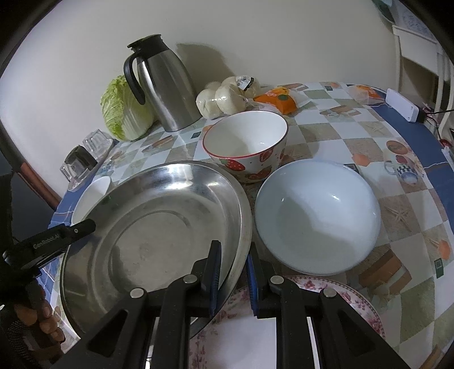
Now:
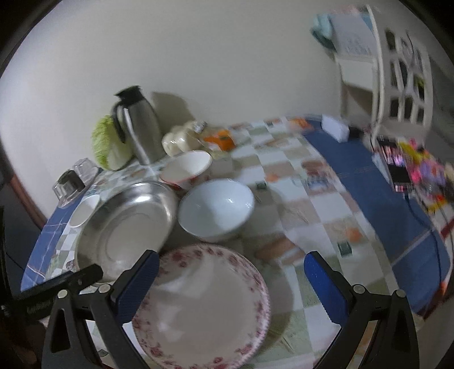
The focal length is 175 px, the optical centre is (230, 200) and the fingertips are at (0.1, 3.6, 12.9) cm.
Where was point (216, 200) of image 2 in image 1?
[310, 193]
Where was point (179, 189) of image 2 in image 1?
[239, 168]
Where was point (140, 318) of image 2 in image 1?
out of view
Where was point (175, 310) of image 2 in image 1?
out of view
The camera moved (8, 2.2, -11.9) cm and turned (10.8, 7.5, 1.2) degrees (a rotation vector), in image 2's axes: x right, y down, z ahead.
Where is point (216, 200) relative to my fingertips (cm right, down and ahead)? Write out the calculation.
Match in image 1: (310, 193)
Lens distortion: small
With the camera's turn undone = (310, 193) rotated by (-10.8, -7.5, -1.2) degrees = (284, 224)
Shift in x = 284 - 216 = 68 px
Pixels from centre = 284 - 230 = 54 px
Depth = (focal length * move right - pixels from centre * move ahead) / shift = (175 * 8 - 54 * (-11.9)) / 68 = (1400 - (-642.6)) / 68 = 2042.6 / 68 = 30.0 cm
Right of the camera = (x - centre x) * depth / focal length = (216 - 230) * 30.0 / 175 = -2.4 cm
Down from the camera = (y - centre y) * depth / focal length = (200 - 200) * 30.0 / 175 = 0.0 cm
Offset = (right, down, depth) - fingertips = (-2.4, 0.0, 30.0) - (0.1, 3.6, 12.9) = (-2.5, -3.6, 17.1) cm
Between the fingers? no
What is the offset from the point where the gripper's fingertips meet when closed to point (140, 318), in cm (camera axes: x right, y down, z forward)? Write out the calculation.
Match in image 1: out of view, so can't triangulate
Estimated depth: about 17.1 cm
Right of the camera: about -12.0 cm
Down from the camera: about 15.9 cm
Offset = (right, down, depth) - fingertips = (-12.0, 15.9, 17.1) - (0.1, 3.6, 12.9) = (-12.1, 12.3, 4.2) cm
Between the fingers? no
